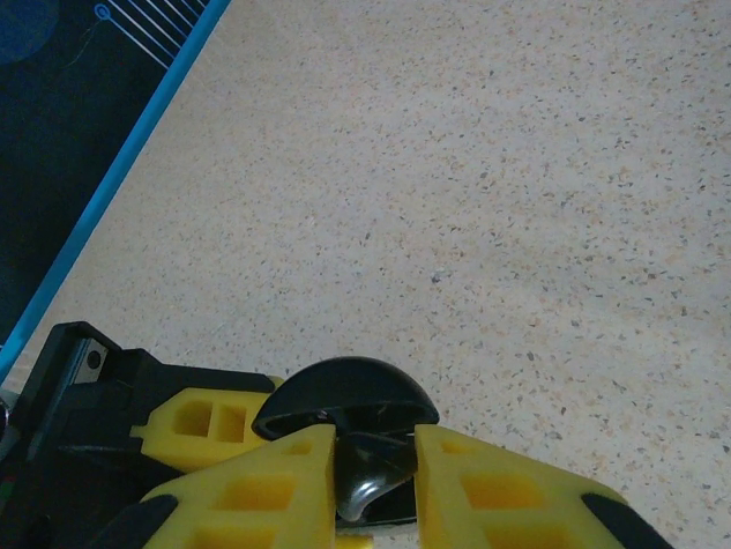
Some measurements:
depth of point x=393, y=259
Report lengths in cm. About 29.2cm
Range to point x=312, y=173 in cm? About 36.9cm
If I drew a straight line from point x=490, y=68 to point x=73, y=488, how long would it be in cm? About 32.5cm
Point x=674, y=363 is how far from point x=243, y=418 in cm? About 17.9cm
